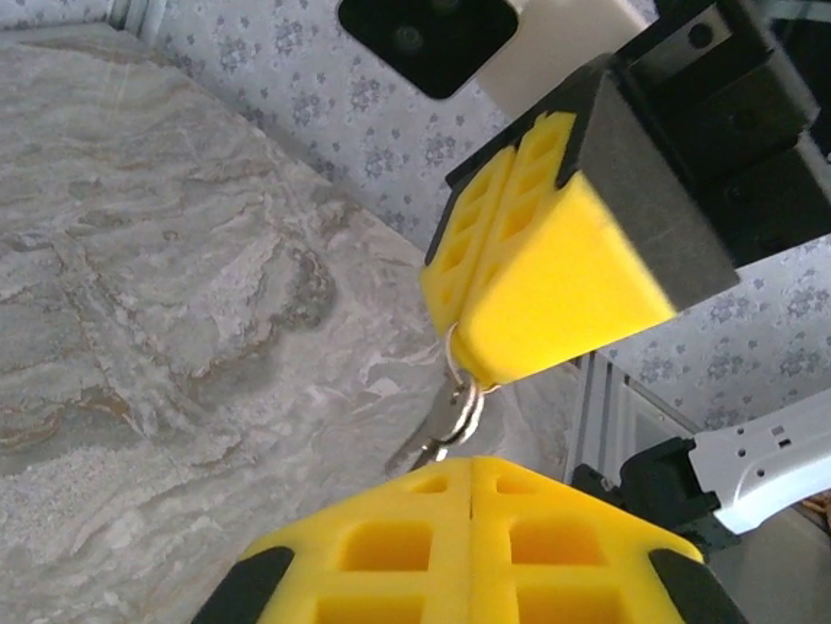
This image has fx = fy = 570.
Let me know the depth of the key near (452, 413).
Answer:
4.4 inches
